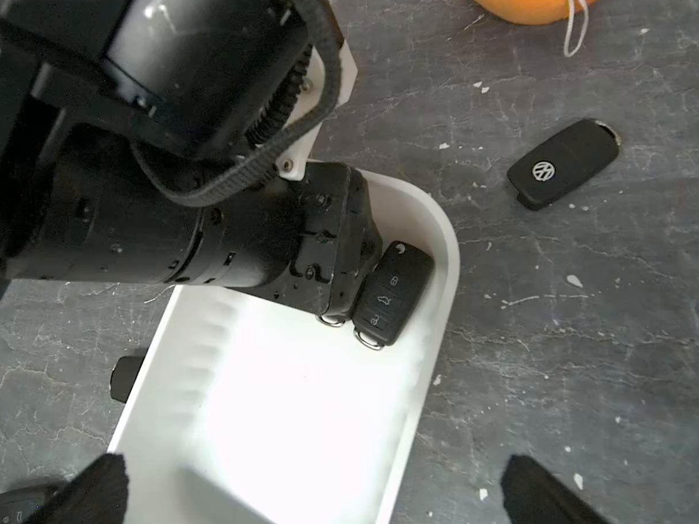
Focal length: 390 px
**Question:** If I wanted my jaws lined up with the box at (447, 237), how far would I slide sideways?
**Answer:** 6.6cm to the right.

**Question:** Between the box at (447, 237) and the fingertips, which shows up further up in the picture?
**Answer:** The box at (447, 237).

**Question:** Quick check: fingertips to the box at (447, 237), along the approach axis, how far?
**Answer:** Roughly 12.6cm.

